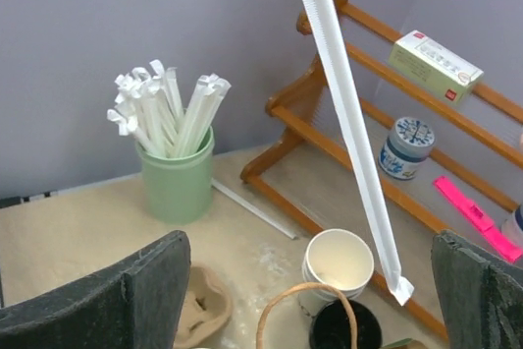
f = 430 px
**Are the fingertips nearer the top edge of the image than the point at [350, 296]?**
yes

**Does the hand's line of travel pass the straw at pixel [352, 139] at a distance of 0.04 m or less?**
yes

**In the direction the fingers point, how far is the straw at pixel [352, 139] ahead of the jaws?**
6.1 cm

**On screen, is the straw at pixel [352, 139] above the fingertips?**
yes

